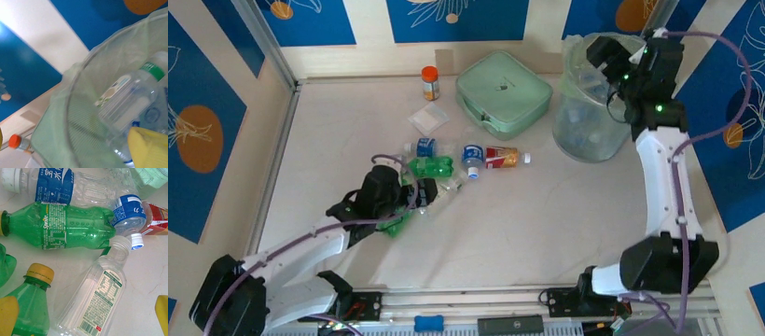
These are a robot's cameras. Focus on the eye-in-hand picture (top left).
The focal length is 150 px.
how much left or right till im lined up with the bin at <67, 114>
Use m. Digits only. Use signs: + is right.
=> 0.004
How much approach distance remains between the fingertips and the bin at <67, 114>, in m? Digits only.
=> 0.108
